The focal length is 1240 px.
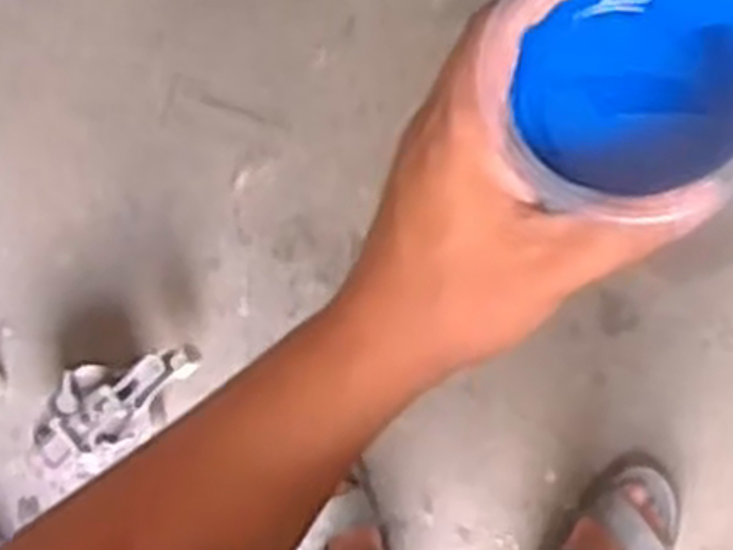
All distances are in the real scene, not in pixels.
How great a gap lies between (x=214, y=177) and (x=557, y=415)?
0.46 meters

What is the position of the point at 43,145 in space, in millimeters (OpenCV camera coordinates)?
(-365, -146, 1381)

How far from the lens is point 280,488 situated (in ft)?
1.31

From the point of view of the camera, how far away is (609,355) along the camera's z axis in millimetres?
1375

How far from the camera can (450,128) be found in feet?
1.29

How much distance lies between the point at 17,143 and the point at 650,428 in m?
0.77

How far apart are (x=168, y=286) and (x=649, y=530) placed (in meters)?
0.58

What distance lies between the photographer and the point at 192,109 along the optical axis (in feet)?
4.61

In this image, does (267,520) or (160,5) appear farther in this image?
(160,5)

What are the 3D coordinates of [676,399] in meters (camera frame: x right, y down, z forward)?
(0.331, 0.135, 1.359)

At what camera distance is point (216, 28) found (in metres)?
1.42

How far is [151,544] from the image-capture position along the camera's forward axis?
15.30 inches

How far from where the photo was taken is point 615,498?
1313 mm

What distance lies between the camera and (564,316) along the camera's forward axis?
4.535 feet

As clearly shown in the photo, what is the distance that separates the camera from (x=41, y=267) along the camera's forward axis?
53.93 inches

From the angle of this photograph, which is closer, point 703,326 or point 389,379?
point 389,379

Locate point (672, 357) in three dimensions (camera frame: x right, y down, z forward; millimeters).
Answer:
(329, 90, 1367)

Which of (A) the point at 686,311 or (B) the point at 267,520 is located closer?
(B) the point at 267,520

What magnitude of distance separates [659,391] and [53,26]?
0.79m

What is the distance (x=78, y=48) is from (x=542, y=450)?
68.5cm

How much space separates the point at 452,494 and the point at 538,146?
3.224 ft
